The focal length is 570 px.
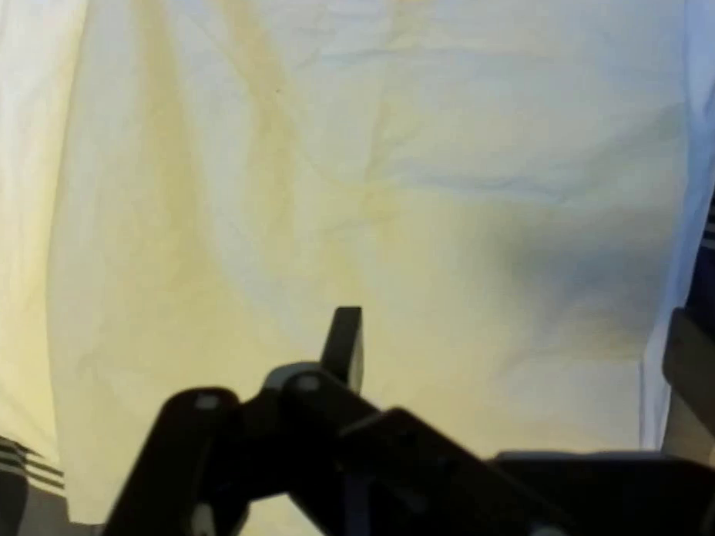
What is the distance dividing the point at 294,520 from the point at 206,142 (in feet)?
0.77

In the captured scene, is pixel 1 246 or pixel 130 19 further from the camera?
pixel 1 246

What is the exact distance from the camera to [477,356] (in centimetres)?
27.4

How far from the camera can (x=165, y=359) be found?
349 mm

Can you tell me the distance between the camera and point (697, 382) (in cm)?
13.6

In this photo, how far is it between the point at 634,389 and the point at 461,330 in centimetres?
9.0

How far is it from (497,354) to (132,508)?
0.697ft

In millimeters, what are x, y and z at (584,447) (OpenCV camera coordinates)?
(112, 89, 270)

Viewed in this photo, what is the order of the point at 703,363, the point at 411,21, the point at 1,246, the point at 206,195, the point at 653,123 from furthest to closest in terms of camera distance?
1. the point at 1,246
2. the point at 206,195
3. the point at 411,21
4. the point at 653,123
5. the point at 703,363

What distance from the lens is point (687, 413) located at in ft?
1.08

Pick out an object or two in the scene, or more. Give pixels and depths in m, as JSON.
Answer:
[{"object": "cloth", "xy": [446, 131], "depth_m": 0.288}]

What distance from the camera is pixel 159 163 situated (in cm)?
36.6

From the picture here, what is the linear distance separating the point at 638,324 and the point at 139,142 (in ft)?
1.03

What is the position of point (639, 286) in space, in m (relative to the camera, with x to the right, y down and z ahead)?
(0.134, 0.009, 0.258)

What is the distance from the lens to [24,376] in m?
0.43

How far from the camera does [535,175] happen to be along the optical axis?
27.4 centimetres

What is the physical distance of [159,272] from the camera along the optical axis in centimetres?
36.0

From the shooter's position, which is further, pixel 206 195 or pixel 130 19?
pixel 130 19
